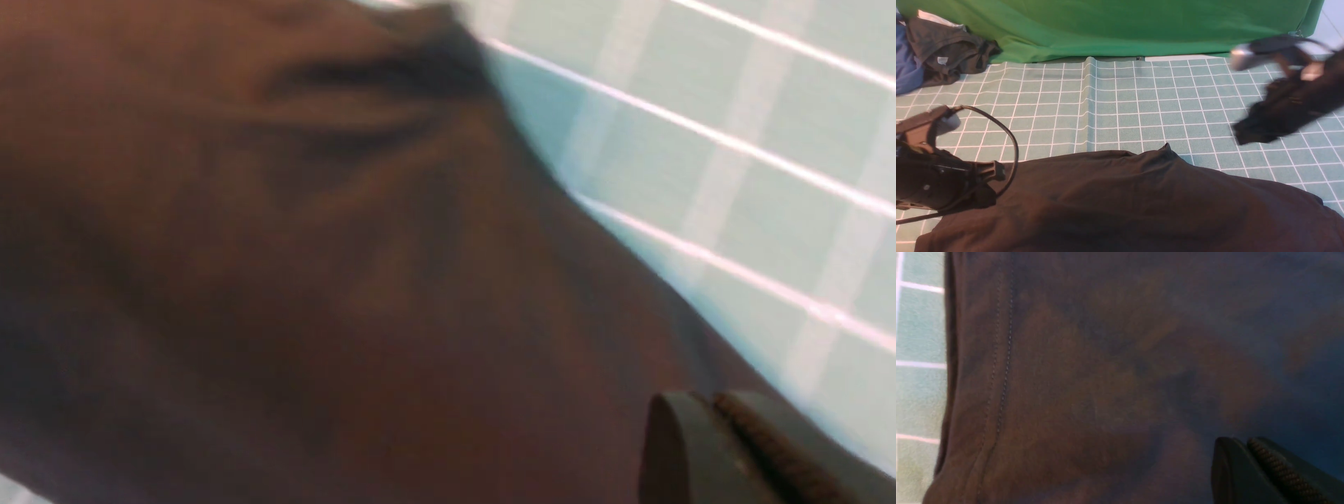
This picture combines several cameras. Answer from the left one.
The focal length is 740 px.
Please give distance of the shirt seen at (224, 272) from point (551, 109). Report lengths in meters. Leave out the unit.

0.139

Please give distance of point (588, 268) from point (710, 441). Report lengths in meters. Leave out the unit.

0.178

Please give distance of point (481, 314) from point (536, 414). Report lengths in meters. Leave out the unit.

0.041

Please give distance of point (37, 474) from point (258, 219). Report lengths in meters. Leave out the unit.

0.136

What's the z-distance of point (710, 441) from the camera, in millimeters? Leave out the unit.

94

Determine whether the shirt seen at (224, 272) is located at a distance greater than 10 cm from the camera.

yes

